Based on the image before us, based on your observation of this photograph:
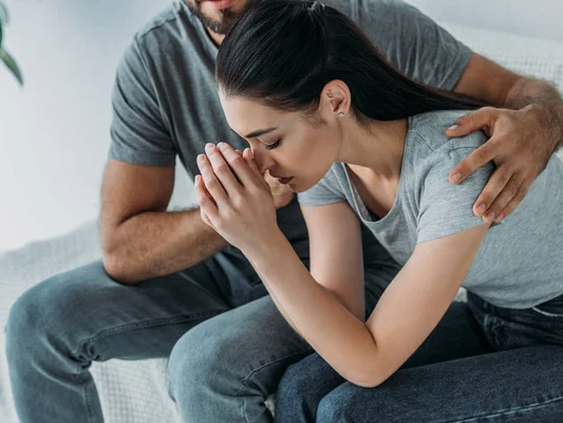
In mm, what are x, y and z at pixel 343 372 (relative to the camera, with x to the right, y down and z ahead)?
(91, 236, 1249)

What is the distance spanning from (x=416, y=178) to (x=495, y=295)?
10.5 inches

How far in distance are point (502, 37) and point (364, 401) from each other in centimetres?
100

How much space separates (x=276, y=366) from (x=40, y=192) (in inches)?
58.0

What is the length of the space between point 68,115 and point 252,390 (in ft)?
4.55

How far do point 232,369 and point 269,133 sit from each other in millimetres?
407

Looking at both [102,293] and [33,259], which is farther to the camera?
[33,259]

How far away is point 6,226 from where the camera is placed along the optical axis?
8.96 feet

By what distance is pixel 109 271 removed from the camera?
5.46 feet

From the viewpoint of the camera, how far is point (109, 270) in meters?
1.66

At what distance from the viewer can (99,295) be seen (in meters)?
1.59

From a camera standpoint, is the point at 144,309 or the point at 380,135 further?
the point at 144,309

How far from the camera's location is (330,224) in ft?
4.75

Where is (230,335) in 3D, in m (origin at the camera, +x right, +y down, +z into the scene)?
(-0.08, 0.21, 1.42)

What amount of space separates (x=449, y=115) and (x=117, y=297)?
0.71 meters

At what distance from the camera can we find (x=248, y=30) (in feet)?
3.85

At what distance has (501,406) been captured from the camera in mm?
1238

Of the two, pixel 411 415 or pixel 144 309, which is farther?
pixel 144 309

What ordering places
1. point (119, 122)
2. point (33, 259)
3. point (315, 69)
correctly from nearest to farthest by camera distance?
point (315, 69)
point (119, 122)
point (33, 259)

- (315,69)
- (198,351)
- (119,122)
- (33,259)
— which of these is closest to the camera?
(315,69)

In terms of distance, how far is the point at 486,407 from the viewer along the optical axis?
124 centimetres

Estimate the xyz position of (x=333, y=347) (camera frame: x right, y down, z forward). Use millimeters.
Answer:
(75, 197, 1240)

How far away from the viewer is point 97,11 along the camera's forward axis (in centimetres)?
236
